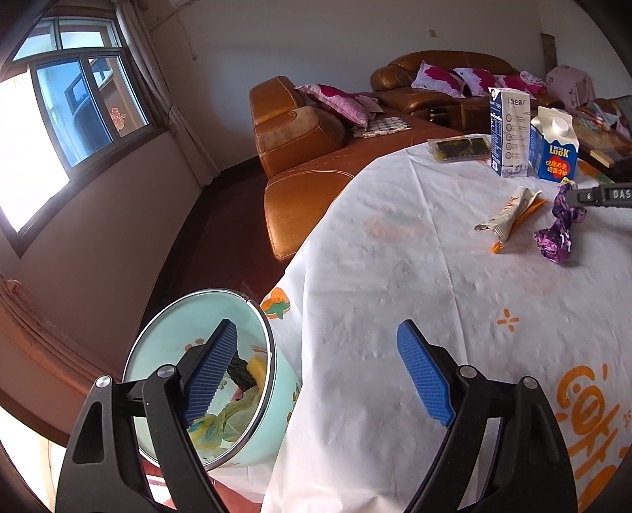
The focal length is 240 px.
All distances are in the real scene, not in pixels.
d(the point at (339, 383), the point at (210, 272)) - 1.429 m
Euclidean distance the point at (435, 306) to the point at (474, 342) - 0.044 m
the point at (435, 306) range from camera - 0.171 m
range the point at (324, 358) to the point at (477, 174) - 0.320 m
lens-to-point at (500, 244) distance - 0.186 m
